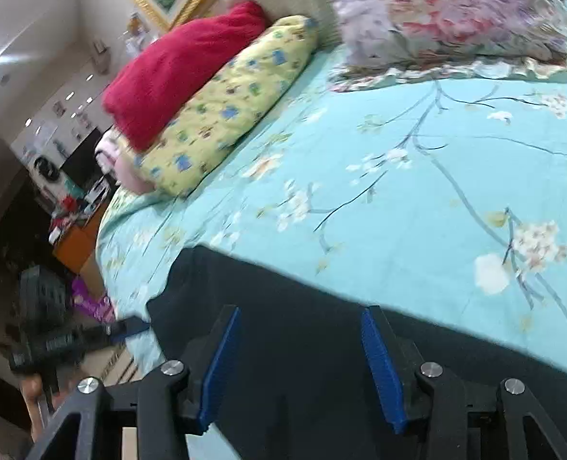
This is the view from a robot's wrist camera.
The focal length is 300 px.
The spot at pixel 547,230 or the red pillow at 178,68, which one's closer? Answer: spot at pixel 547,230
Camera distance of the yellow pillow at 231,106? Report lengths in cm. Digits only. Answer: 55.8
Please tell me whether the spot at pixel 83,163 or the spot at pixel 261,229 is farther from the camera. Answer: spot at pixel 83,163
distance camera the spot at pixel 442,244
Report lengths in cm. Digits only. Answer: 20.2
